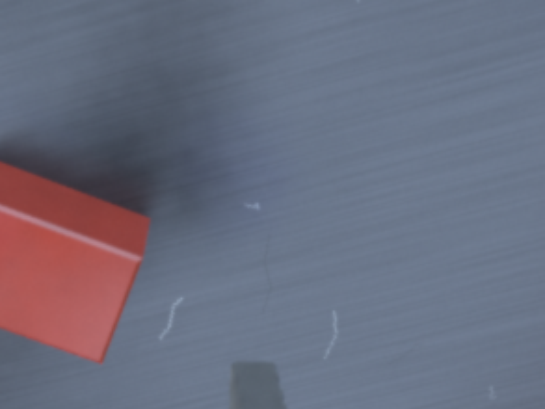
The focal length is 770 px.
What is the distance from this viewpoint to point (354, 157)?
0.230 m

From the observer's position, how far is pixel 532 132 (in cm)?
23.4

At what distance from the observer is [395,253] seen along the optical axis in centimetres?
23.7

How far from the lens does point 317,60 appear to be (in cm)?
22.3

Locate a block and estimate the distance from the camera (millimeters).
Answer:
(23, 255), 178 millimeters

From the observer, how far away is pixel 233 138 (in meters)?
0.225
